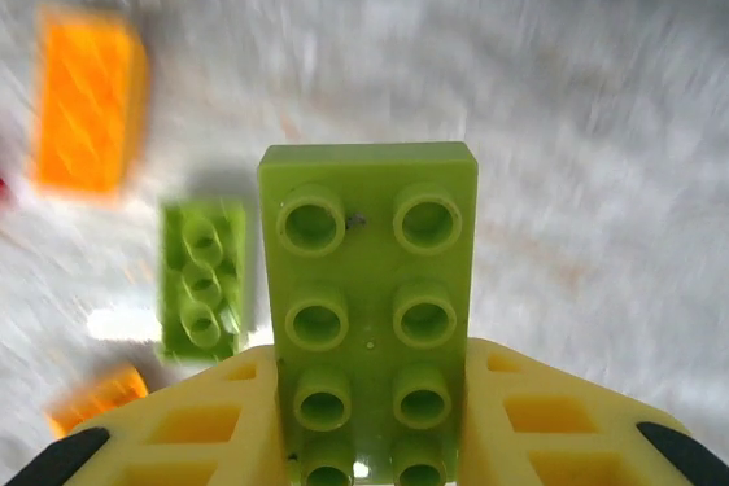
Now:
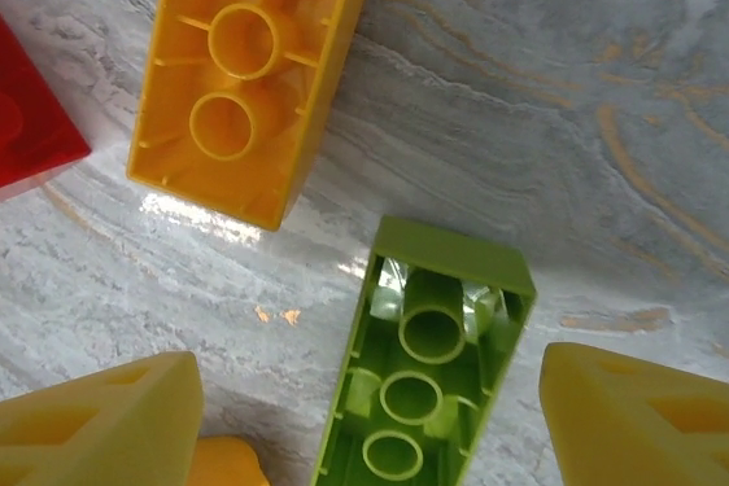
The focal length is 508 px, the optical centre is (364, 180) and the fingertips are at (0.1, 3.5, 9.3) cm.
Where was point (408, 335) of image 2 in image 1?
[193, 250]
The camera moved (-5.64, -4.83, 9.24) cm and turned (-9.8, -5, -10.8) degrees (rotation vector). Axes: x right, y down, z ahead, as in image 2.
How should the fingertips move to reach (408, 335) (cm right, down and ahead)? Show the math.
Same point in image 1: (193, 250)
Lens distortion: small
Corrected for the turn = (193, 250) rotated by (9.8, 5, 10.8) degrees = (240, 134)
Disparity in y = 134 − 335 = -201 px
Pixels from centre = 134 − 180 = -46 px
Depth = (focal length × move down − pixels from centre × move ahead) / disparity = (508 × (-4.83) − (-46) × 9.24) / (-201) = (-2453.64 − (-425.04)) / (-201) = -2028.6 / (-201) = 10.1 cm
Right of the camera = (x − centre x) × depth / focal length = (408 − 364) × 10.1 / 508 = 0.9 cm
Down from the camera = (y − centre y) × depth / focal length = (335 − 180) × 10.1 / 508 = 3.1 cm
Offset = (right, down, depth) − fingertips = (0.9, 3.1, 10.1) − (0.1, 3.5, 9.3) = (0.8, -0.4, 0.8) cm
Would closing now pinch that exact spot? maybe
